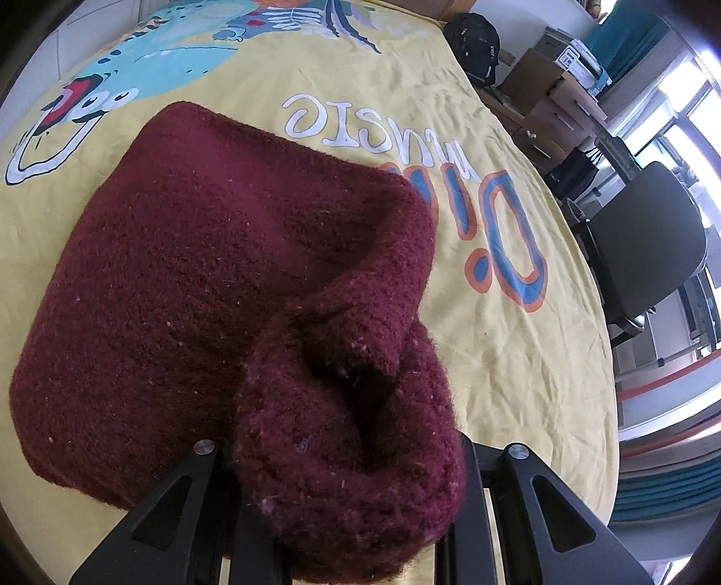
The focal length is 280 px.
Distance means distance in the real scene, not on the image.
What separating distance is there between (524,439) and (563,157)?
179.8 centimetres

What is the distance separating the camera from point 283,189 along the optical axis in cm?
17.5

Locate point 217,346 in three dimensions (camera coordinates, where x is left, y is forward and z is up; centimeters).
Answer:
(7.4, 12.7, -2.2)

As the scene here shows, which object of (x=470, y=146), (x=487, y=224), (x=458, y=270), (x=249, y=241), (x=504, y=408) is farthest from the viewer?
(x=470, y=146)

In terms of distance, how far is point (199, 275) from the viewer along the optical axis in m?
0.132

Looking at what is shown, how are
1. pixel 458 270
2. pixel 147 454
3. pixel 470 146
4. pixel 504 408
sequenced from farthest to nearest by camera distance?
pixel 470 146 > pixel 458 270 > pixel 504 408 > pixel 147 454

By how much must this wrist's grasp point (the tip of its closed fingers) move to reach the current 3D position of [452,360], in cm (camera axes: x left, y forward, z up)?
(-7.1, 7.5, -1.1)

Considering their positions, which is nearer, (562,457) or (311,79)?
(562,457)

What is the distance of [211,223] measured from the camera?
0.140 m

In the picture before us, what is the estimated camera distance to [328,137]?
264 mm

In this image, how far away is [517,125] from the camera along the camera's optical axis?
1.095m

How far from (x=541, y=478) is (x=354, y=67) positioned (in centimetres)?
61.8

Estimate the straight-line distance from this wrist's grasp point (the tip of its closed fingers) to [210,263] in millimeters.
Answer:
101

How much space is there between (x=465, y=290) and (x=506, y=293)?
5.8 centimetres

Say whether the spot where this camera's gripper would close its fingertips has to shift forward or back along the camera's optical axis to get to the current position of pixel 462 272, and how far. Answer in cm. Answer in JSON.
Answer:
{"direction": "forward", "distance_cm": 11.3}

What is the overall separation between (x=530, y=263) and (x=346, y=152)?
25.7cm

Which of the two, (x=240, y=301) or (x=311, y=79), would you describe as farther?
(x=311, y=79)

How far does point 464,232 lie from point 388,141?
0.149 m

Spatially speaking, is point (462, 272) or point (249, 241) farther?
point (462, 272)

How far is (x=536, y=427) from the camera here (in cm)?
20.8

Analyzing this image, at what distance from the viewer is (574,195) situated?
1175 mm

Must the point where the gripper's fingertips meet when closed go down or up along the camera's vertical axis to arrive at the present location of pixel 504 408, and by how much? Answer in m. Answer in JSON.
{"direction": "down", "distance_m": 0.057}

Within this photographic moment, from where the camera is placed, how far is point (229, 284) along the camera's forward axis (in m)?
0.136

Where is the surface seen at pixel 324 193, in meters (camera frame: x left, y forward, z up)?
(0.026, 0.180, 0.075)

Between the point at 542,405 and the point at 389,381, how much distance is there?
9.33 inches

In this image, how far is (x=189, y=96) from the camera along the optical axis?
23.0 centimetres

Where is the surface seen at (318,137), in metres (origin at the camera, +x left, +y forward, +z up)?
(0.047, 0.258, 0.179)
